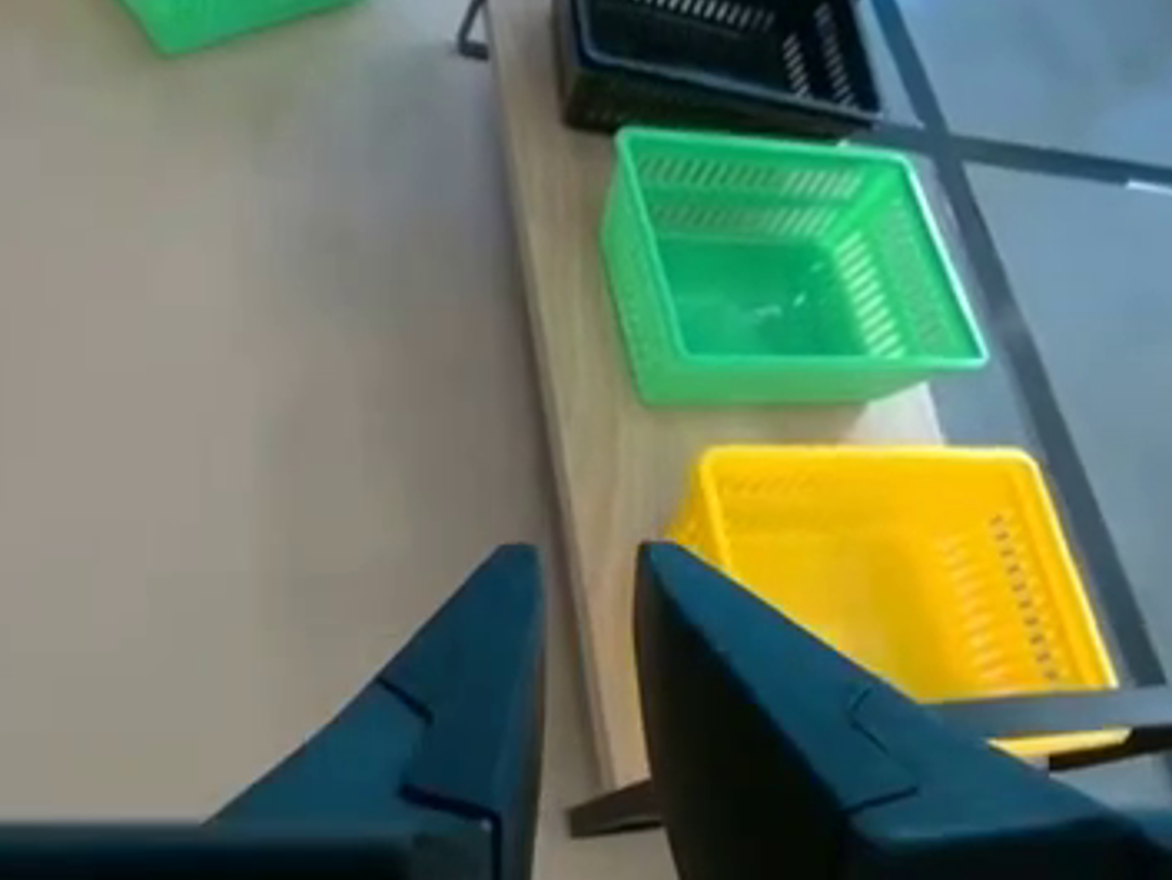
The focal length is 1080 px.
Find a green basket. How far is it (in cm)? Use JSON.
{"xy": [778, 270], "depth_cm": 51.3}
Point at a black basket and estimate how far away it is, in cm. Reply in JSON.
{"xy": [705, 21], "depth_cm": 56.6}
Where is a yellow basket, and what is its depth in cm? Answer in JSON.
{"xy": [898, 542], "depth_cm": 44.8}
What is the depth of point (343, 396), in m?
0.462
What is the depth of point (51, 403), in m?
0.418
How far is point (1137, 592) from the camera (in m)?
1.664
